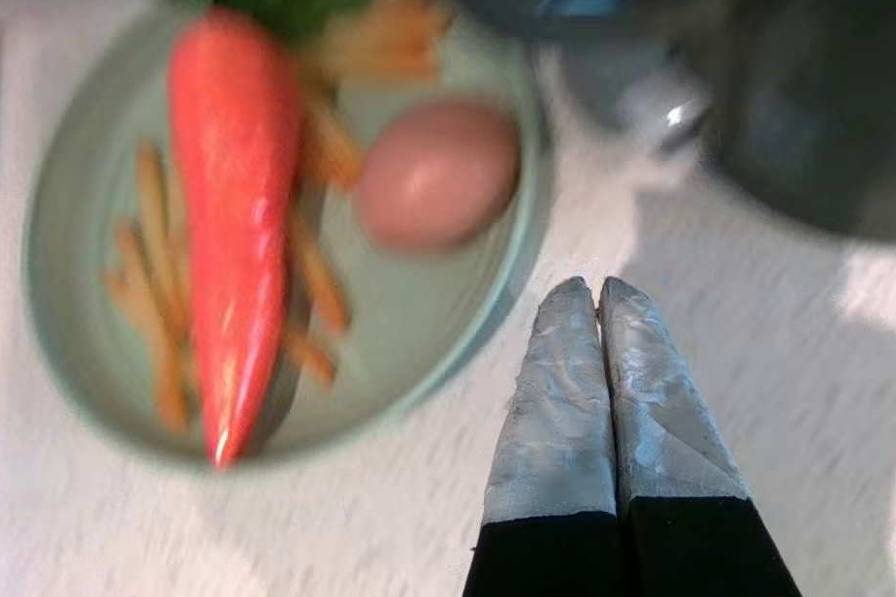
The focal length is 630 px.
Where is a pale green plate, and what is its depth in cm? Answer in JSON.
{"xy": [81, 361], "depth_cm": 24.3}
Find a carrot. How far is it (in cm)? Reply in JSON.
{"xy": [232, 227], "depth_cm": 21.0}
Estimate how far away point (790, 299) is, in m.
0.188
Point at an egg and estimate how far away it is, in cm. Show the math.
Location: (437, 174)
Endpoints: (414, 253), (463, 98)
Size in pixels = √((463 − 414)² + (253 − 98)²) = 163 px
Real size ≈ 5.4 cm
Distance from the camera = focal length × real size / size in pixels = 630 × 5.4 / 163 = 20.9 cm
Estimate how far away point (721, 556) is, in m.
0.076
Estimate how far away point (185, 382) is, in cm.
23.2
